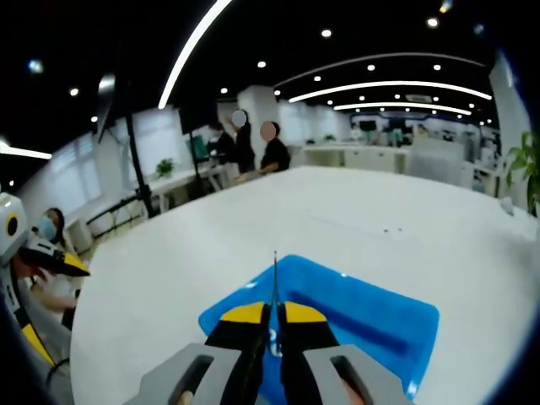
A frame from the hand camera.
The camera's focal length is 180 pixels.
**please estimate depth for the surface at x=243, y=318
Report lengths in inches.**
3.1 in

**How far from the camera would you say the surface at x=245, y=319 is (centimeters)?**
7.8 cm

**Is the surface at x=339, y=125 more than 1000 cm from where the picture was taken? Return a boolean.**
False

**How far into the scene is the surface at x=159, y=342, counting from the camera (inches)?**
5.6 in

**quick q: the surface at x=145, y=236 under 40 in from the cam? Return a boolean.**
True

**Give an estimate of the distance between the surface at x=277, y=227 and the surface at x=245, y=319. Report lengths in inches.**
12.0 in

